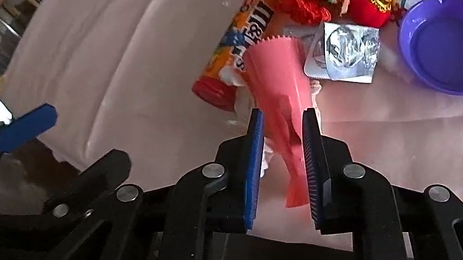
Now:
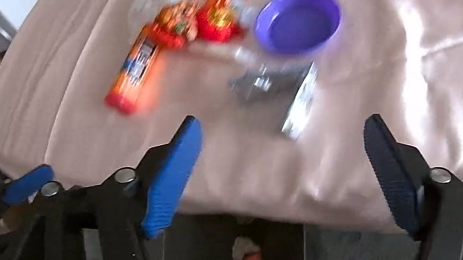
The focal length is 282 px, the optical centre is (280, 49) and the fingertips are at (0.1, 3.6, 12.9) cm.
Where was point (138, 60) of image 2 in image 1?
[248, 32]
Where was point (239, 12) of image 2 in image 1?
out of view
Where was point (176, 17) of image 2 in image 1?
out of view
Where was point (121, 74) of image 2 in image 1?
[224, 48]
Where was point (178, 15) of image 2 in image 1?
out of view
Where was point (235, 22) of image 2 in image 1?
[398, 4]
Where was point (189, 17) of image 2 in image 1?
out of view
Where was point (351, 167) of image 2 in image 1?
out of view
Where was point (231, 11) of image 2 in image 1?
out of view
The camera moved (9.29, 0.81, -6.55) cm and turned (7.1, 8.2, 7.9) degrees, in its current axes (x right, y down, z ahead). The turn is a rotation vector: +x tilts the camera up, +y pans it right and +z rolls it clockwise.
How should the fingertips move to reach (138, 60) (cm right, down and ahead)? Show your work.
Same point in image 1: (248, 32)
Lens distortion: too large to triangulate
Depth ≈ 25.1 cm
Right of the camera ≈ -13.9 cm
Down from the camera ≈ 1.0 cm
Offset = (right, down, depth) − fingertips = (-13.9, 1.0, 25.1) − (0.1, 3.6, 12.9) = (-14.0, -2.6, 12.2) cm
Between the fingers? no
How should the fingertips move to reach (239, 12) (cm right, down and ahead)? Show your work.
Same point in image 1: out of view, so can't triangulate
Depth ≈ 26.3 cm
Right of the camera ≈ -3.9 cm
Down from the camera ≈ -3.6 cm
Offset = (right, down, depth) − fingertips = (-3.9, -3.6, 26.3) − (0.1, 3.6, 12.9) = (-4.0, -7.2, 13.4) cm
Between the fingers? no
